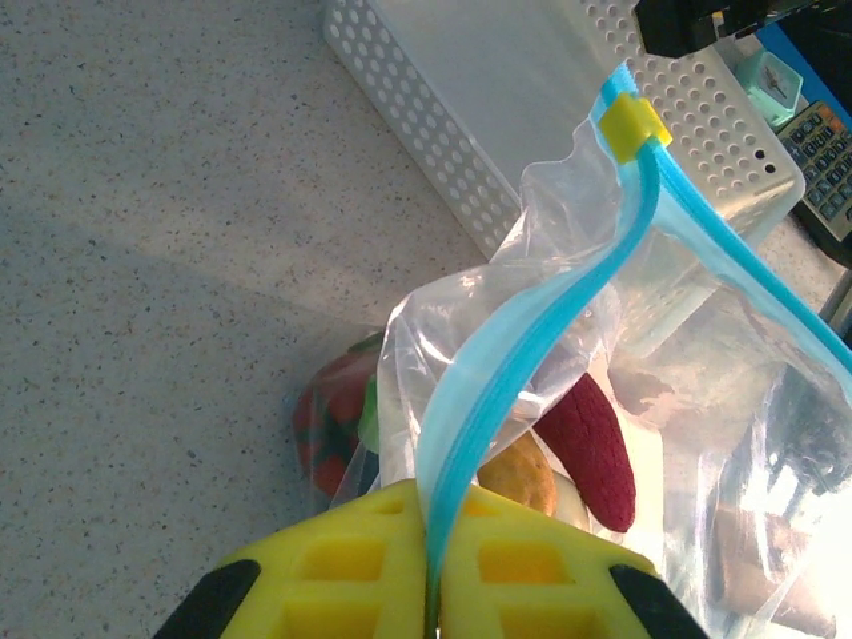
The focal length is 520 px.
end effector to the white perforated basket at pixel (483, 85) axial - 0.407 metres.
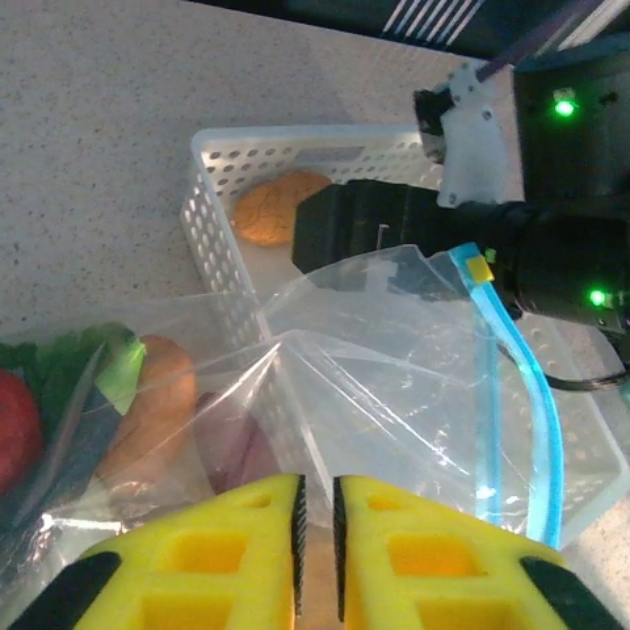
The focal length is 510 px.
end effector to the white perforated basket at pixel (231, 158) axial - 0.305 metres.
